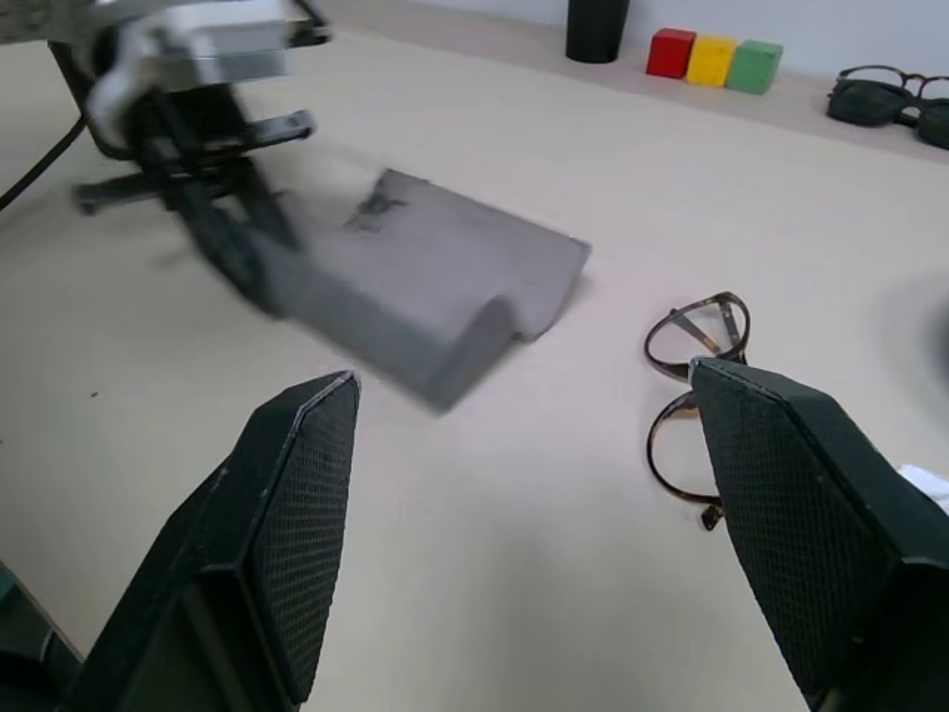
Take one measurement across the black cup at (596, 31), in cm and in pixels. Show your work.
True size ≈ 6.2 cm
Endpoints: (568, 31), (623, 31)
Apparent size = 623 − 568 = 55 px
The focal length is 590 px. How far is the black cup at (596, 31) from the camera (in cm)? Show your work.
Depth = focal length × true size / apparent size = 590 × 6.2 / 55 = 66.5 cm
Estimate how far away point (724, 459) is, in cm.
9.1
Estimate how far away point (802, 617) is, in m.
0.069
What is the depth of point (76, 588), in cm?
18.8
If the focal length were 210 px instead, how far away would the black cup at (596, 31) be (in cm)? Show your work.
Depth = focal length × true size / apparent size = 210 × 6.2 / 55 = 23.7 cm
